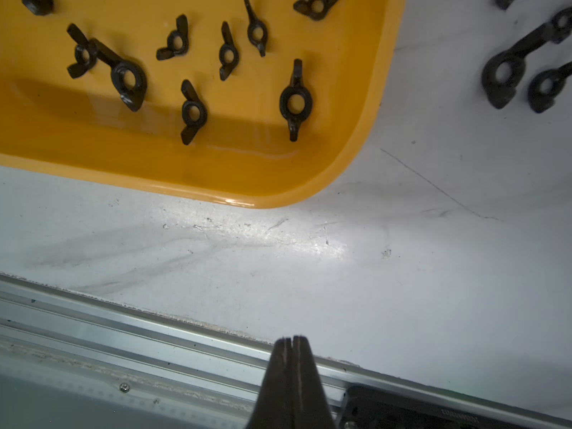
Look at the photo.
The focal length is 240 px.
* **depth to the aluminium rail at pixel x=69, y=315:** 0.225 m.
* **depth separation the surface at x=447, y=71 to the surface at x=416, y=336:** 0.049 m.
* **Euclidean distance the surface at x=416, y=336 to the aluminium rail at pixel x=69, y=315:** 0.305 m.
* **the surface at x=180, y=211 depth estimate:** 0.185 m.
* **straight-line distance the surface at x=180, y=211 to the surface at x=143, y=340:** 0.126 m.
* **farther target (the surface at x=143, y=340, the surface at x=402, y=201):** The surface at x=143, y=340.
